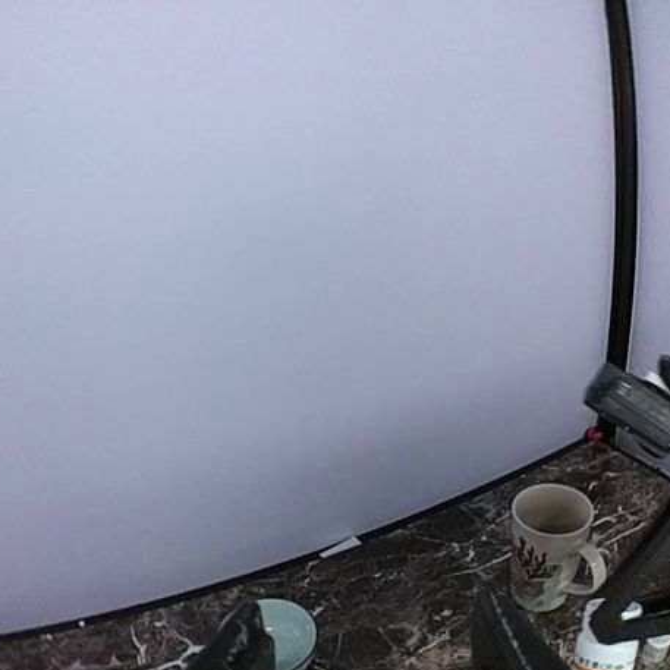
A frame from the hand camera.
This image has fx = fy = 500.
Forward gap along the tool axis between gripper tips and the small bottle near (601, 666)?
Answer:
0.057 m.
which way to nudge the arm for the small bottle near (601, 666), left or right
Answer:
Right.
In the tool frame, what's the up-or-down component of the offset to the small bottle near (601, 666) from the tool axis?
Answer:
0.137 m down.
